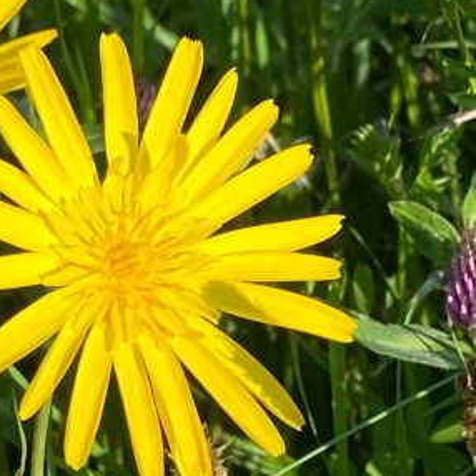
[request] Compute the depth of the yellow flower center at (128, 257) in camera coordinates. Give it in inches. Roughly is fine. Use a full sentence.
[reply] The yellow flower center at (128, 257) sits 11 inches from the camera.
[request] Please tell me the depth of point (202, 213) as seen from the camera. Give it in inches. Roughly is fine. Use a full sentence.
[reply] Point (202, 213) lies at roughly 11 inches from the camera.
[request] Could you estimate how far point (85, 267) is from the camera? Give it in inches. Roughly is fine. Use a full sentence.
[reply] From where the picture was taken, point (85, 267) is about 11 inches away.
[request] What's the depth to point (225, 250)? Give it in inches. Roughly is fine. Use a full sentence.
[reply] The distance between the lens and point (225, 250) is 11 inches.
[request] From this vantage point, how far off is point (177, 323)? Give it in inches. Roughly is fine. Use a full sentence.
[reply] Looking through the camera, point (177, 323) is about 11 inches away.
